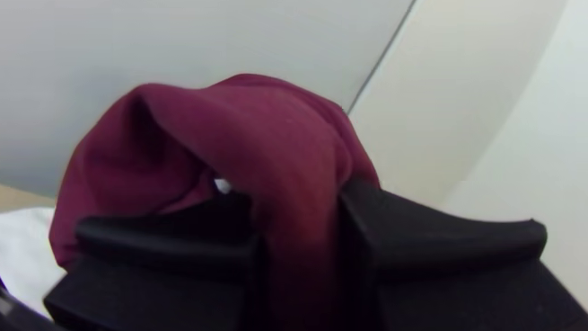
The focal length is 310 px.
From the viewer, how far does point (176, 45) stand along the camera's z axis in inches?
12.62

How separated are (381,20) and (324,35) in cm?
11.3

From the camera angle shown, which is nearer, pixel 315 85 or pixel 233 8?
pixel 233 8

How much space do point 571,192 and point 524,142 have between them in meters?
0.298

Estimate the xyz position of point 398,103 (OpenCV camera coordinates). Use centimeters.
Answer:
(21.1, -12.0, 59.1)

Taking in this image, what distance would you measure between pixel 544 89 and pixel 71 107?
4.626 feet

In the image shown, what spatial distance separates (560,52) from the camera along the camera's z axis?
0.803 m

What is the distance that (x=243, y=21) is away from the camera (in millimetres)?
341

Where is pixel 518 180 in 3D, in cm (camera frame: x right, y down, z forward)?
(88.9, 11.0, 100.6)

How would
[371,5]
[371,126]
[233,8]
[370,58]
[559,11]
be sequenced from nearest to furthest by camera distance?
1. [233,8]
2. [371,5]
3. [370,58]
4. [371,126]
5. [559,11]

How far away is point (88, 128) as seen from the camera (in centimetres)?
32.5

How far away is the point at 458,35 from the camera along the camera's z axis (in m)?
0.554

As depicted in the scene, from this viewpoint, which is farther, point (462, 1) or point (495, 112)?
point (495, 112)

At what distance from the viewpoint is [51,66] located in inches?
10.01

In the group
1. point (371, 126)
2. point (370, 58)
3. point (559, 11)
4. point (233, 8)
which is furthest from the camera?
point (559, 11)

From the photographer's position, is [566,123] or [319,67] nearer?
[319,67]

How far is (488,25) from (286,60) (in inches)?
22.15

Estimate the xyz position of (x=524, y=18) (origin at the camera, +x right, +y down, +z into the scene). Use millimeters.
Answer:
(708, -408, 664)

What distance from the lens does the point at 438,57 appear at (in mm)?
565

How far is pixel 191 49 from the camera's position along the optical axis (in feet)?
1.096

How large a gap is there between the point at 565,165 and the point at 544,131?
16.6 cm

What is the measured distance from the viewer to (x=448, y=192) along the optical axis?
115.3 cm

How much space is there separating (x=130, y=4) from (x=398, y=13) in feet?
1.346
